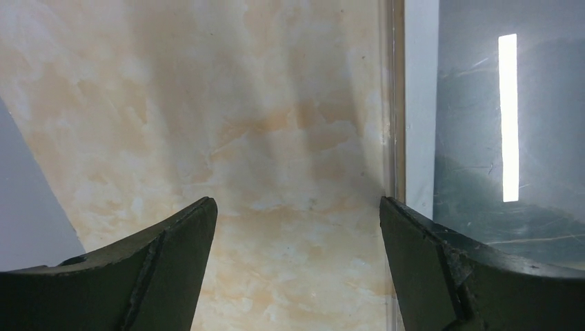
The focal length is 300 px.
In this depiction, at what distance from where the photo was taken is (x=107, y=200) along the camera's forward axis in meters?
0.179

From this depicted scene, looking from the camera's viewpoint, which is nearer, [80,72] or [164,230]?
[164,230]

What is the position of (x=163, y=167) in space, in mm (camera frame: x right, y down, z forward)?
(-74, 1, 164)

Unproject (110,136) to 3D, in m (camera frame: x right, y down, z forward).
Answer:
(-0.103, -0.016, 0.163)

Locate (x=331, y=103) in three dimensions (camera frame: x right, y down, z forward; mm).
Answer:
(16, -28, 137)

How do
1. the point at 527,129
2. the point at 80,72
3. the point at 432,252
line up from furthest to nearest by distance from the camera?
the point at 80,72 > the point at 527,129 > the point at 432,252

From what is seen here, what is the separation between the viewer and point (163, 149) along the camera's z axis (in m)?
0.160

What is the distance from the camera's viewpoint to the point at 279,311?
0.190 meters

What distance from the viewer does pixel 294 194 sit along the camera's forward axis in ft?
0.516

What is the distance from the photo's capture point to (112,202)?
179 mm

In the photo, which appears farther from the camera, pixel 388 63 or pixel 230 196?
pixel 230 196

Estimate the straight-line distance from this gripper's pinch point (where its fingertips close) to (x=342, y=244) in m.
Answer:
0.037

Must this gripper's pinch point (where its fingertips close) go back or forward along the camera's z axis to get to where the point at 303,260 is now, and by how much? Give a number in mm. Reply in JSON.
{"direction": "forward", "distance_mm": 22}

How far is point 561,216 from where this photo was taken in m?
0.136

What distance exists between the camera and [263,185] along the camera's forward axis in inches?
6.23

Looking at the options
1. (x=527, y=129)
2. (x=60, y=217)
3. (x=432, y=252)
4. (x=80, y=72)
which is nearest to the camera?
(x=432, y=252)

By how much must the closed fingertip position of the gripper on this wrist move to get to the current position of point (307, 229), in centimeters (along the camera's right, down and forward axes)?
(0.5, 1.6, 1.5)

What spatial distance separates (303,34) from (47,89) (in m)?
0.141

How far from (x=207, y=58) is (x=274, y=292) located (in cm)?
14.0

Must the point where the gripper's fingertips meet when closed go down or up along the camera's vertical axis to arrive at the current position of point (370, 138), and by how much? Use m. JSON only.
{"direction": "up", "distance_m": 0.032}

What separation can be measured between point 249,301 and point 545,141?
180 millimetres

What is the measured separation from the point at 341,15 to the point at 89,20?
0.119m

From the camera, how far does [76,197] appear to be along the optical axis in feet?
0.599

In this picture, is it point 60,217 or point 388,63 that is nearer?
point 388,63

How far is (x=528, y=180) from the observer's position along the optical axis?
0.133m

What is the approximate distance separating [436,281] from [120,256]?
0.288ft
